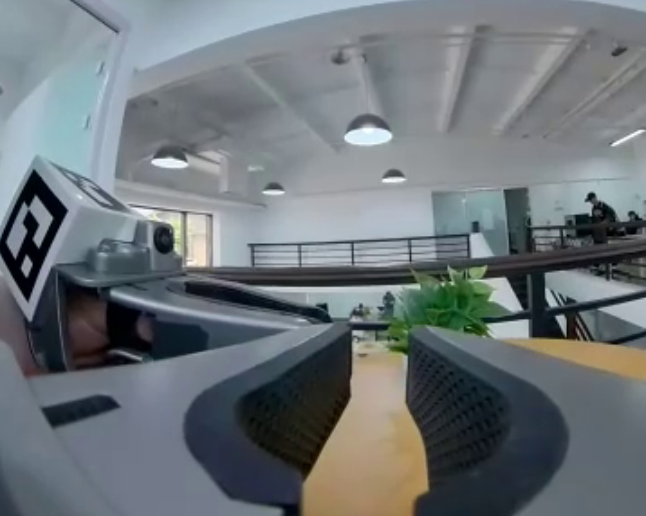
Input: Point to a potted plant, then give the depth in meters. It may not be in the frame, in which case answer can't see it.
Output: (442,302), 0.5 m
